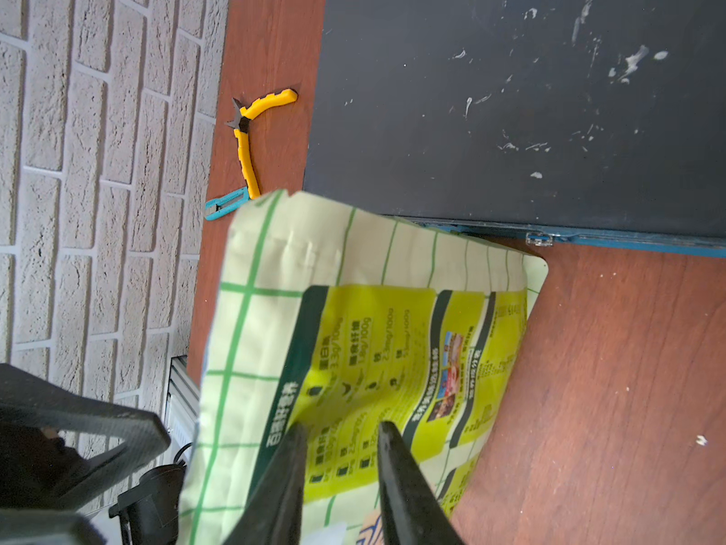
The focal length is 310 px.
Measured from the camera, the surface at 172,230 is 0.592 m away.
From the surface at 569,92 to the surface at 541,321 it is 0.135 m.
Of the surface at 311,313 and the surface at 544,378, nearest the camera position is the surface at 311,313.
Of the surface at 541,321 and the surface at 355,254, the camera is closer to the surface at 355,254.
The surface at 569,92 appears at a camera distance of 0.182 m.
